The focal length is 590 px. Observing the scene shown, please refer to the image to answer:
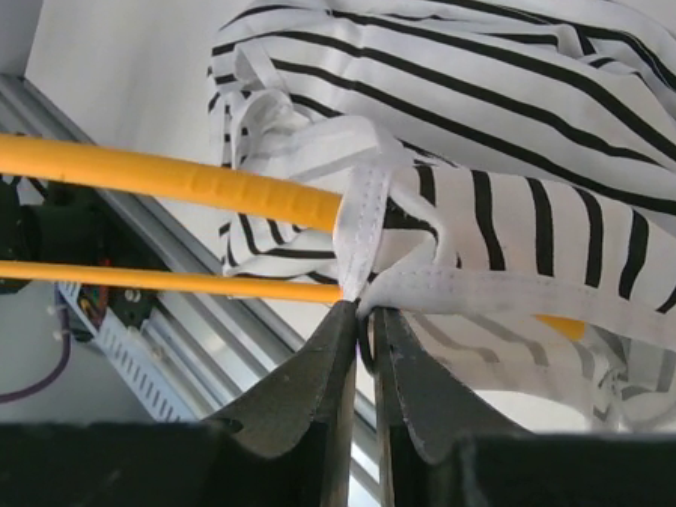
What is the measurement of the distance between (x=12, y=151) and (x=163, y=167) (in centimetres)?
3.6

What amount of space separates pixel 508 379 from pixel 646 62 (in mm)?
172

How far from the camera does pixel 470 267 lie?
0.154 metres

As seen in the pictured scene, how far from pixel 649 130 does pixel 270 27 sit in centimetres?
23.7

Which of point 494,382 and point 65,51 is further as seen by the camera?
point 65,51

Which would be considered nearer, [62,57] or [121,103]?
[121,103]

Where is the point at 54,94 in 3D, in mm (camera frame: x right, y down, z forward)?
(-291, -165, 620)

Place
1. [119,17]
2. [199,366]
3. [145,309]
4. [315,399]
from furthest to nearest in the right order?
[119,17] > [145,309] > [199,366] > [315,399]

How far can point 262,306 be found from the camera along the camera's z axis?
0.433 metres

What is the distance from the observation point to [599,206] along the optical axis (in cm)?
17.5

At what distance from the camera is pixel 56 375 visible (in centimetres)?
52.6

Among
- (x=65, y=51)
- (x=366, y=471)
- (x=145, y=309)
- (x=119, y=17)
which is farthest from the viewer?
(x=65, y=51)

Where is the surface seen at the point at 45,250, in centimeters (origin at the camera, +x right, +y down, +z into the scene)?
(-23.6, -0.3, 49.3)

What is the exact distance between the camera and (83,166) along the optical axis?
140 mm

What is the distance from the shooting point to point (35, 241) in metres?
0.491

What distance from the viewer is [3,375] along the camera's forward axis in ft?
2.269

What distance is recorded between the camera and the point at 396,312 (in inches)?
5.19

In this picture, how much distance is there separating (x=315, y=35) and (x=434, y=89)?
92 millimetres

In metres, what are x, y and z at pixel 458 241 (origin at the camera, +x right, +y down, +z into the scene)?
(0.032, -0.003, 0.154)

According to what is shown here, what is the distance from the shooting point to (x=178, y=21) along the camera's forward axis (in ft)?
1.584

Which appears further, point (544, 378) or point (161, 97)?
point (161, 97)

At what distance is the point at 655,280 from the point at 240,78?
261 mm

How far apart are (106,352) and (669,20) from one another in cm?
51.1
